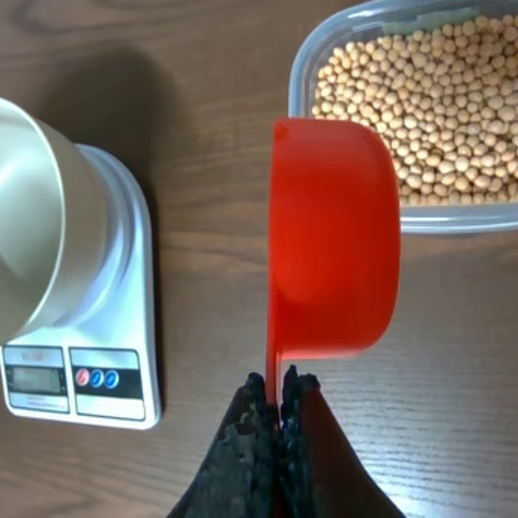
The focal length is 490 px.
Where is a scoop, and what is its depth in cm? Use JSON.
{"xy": [335, 212], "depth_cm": 9.9}
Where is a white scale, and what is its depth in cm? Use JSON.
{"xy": [78, 368], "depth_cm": 38.0}
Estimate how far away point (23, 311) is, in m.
0.361
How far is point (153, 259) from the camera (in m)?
0.380
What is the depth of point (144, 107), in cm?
38.8
